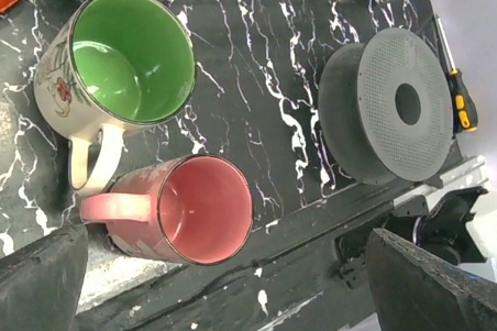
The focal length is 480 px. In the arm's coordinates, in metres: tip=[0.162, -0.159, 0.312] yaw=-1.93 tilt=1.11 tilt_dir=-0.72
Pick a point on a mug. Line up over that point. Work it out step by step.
Mug: at (116, 68)
Going straight down, the gripper lands at: (16, 237)
Offset right in the picture ≈ 0.076 m
Offset up in the picture ≈ 0.156 m
Picture right, in the arm's axes = (cos(yaw), sin(yaw)) = (cos(-1.93), sin(-1.93)) = (-0.352, -0.936)
Picture up, in the arm's axes = (-sin(yaw), cos(yaw)) = (0.936, -0.352)
Move = offset right × picture right + offset up × picture up = 0.076 × (-0.352, -0.936) + 0.156 × (0.936, -0.352) = (0.119, -0.126) m
New position = tip + move = (0.162, -0.159) + (0.119, -0.126) = (0.281, -0.285) m
Length of the move = √(0.119² + (-0.126)²) = 0.173 m
Lined up before the move (within 0.02 m)? 0.173 ≥ 0.02, so no
